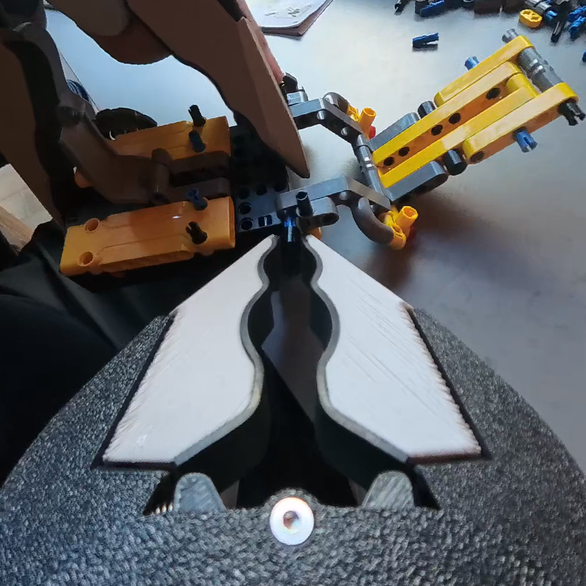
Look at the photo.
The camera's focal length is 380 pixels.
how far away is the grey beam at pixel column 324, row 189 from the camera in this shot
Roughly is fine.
6 inches, roughly.
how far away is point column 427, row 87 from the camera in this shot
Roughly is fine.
9 inches, roughly.
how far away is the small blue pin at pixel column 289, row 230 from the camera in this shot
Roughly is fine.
6 inches, roughly.
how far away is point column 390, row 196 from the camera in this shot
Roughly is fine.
6 inches, roughly.
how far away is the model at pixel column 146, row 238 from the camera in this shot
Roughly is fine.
6 inches, roughly.
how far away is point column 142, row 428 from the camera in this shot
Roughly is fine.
3 inches, roughly.
